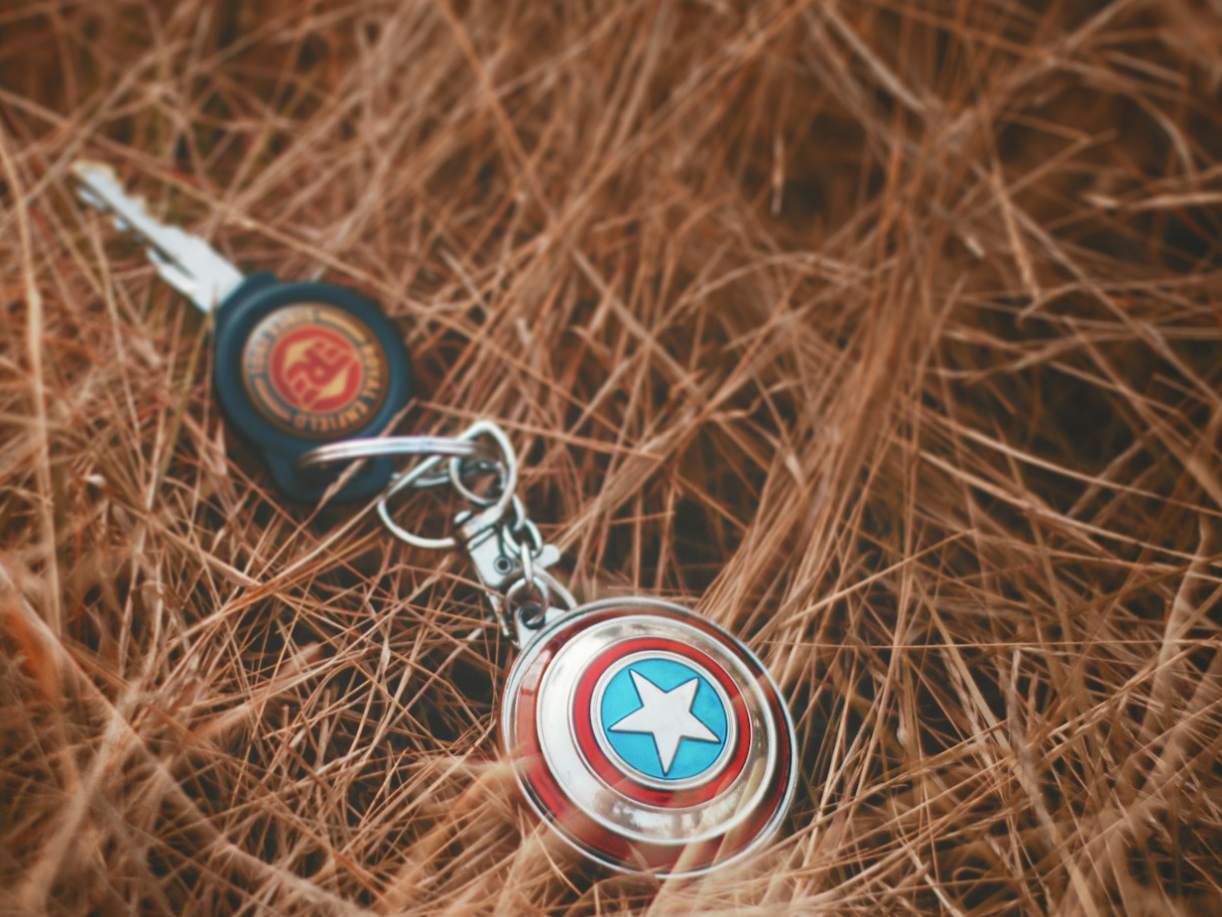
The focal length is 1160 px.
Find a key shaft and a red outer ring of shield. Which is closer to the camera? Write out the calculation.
Key shaft: at (161, 239), depth ≈ 21.6 cm
Red outer ring of shield: at (619, 843), depth ≈ 16.8 cm
Comparison: 16.8 < 21.6
Answer: red outer ring of shield
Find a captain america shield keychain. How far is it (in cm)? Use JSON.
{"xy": [605, 683], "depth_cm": 17.8}
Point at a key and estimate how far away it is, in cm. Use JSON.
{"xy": [278, 349], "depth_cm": 20.4}
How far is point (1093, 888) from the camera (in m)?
0.164
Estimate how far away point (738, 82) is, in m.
0.234
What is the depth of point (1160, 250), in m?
0.227
